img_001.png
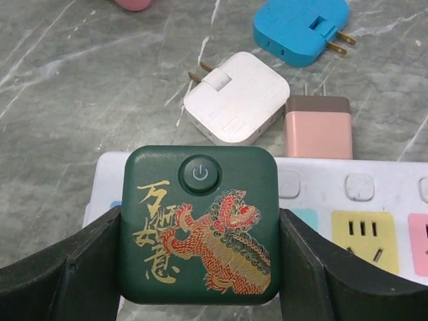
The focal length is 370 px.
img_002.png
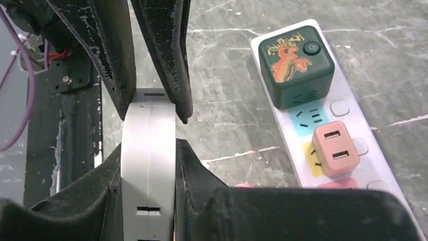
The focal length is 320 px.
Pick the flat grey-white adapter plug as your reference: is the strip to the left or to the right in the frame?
right
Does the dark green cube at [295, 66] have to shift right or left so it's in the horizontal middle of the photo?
left
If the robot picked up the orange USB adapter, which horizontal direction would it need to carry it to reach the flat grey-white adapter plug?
left
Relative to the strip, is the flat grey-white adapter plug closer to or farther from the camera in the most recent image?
closer
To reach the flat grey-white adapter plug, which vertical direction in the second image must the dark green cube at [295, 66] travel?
down
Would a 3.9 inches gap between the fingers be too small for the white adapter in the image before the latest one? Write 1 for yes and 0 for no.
0
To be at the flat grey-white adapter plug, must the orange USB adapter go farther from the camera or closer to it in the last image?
closer
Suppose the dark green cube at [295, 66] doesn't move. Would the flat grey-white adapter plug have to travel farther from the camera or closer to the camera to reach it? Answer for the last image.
farther
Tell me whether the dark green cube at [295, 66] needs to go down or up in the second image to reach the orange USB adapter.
down
